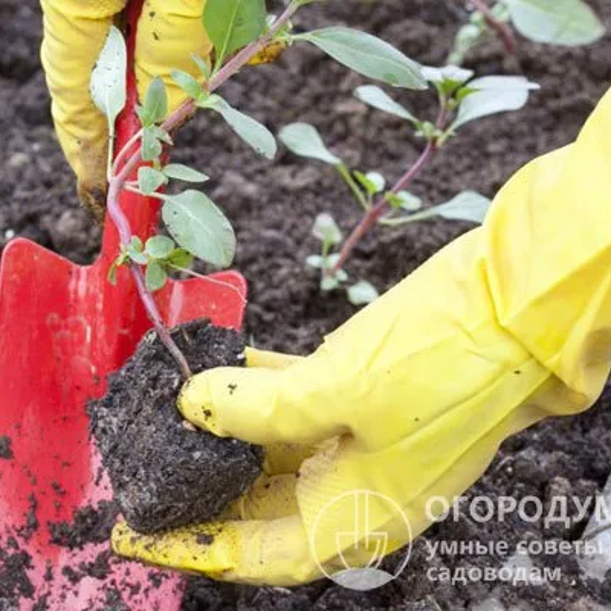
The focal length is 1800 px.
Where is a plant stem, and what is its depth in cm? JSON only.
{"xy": [396, 188], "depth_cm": 89.0}
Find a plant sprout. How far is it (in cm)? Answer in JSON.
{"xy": [396, 194], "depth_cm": 87.9}
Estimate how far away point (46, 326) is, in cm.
81.7
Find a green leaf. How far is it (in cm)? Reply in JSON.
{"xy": [367, 55], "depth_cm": 67.0}
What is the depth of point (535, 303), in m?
0.639
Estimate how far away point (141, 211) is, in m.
0.763
